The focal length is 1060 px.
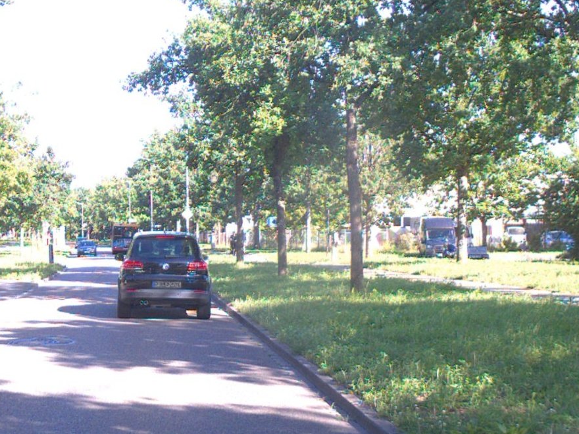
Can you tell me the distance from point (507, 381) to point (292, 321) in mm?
7654

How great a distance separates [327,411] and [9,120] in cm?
3771

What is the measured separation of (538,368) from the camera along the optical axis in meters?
10.5

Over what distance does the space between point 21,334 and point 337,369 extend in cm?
747

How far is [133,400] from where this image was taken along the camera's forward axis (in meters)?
10.1

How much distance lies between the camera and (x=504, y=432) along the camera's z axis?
25.0 feet

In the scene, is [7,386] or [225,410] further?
[7,386]

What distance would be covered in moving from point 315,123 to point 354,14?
9991mm

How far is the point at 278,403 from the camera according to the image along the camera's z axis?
10.2 metres

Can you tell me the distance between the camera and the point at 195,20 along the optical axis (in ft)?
103

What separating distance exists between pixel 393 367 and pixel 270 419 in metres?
2.36

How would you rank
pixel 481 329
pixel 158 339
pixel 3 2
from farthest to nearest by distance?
pixel 3 2 → pixel 158 339 → pixel 481 329

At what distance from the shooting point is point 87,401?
10010 mm

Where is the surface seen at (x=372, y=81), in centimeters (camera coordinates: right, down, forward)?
(148, -232, 1942)

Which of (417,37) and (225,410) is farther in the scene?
(417,37)

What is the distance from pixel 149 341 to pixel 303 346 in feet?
10.7

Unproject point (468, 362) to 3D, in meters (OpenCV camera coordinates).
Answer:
(1.85, 1.45, 11.27)

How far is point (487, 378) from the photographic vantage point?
931cm

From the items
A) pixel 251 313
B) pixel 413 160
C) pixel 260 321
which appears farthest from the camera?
pixel 413 160

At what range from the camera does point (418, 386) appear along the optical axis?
949 cm

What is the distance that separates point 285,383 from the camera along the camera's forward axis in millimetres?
11560

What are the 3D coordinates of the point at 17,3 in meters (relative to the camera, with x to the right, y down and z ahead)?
(-7.04, -5.29, 27.11)

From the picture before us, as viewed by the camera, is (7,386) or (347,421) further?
(7,386)
